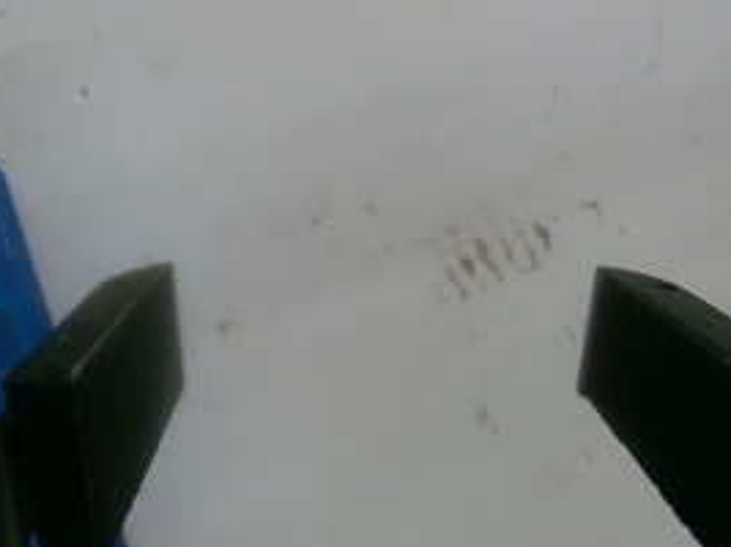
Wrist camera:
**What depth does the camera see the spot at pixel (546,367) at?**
32.3 cm

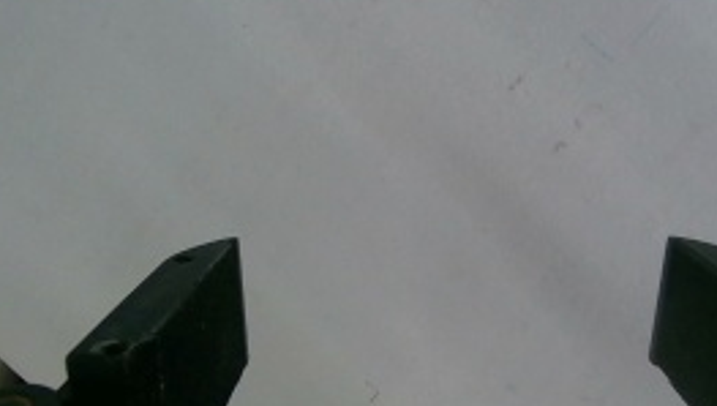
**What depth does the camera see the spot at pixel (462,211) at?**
21.6 cm

